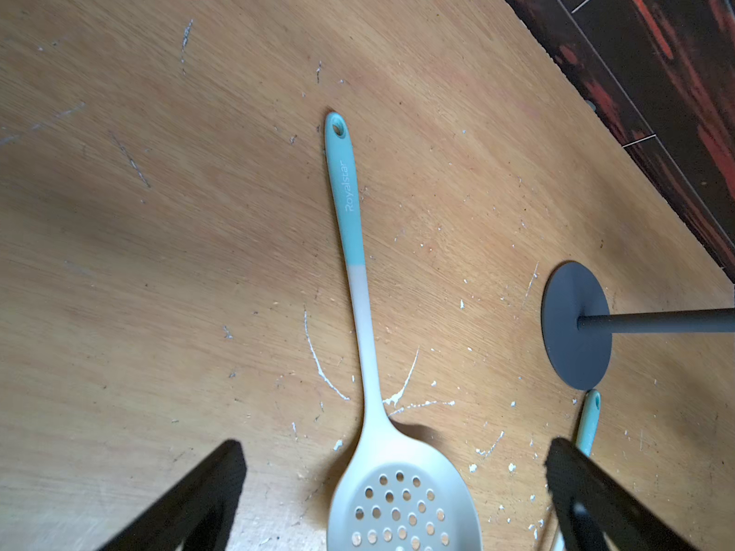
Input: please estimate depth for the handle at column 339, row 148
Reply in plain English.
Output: It's 23 cm away.
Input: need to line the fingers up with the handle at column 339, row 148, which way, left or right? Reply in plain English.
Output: Left, as far as I can tell.
